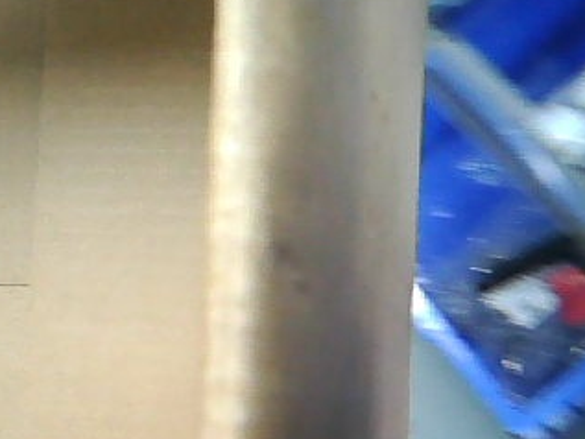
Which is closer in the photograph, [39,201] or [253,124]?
[253,124]

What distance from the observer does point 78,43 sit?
0.346m

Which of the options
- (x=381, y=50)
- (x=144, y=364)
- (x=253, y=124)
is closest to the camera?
(x=253, y=124)

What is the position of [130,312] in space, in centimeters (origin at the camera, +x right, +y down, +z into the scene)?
(-5.9, 3.4, 33.1)

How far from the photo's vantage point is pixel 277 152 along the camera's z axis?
92 mm

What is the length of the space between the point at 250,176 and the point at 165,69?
10.26 inches

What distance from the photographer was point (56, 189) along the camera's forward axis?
342 millimetres

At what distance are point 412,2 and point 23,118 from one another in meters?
0.200

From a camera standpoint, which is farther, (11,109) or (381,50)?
(11,109)

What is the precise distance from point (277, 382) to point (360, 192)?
0.144 ft

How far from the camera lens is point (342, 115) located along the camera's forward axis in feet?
0.371

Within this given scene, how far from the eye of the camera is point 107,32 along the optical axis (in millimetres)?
339

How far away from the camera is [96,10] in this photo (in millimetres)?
348

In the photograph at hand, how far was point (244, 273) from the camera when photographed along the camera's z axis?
0.089m

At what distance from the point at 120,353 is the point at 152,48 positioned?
11.3 centimetres

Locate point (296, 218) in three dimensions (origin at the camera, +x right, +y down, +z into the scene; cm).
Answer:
(0.0, 0.0, 9.5)

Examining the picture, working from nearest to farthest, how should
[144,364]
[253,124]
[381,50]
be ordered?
[253,124], [381,50], [144,364]

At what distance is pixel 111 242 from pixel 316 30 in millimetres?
243

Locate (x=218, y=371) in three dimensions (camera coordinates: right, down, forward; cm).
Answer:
(-0.7, 1.5, 8.7)

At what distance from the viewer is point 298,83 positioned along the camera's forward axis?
0.095 m

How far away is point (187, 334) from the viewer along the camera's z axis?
0.365 meters

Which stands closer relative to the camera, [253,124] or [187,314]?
[253,124]

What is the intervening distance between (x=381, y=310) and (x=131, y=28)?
0.729 ft
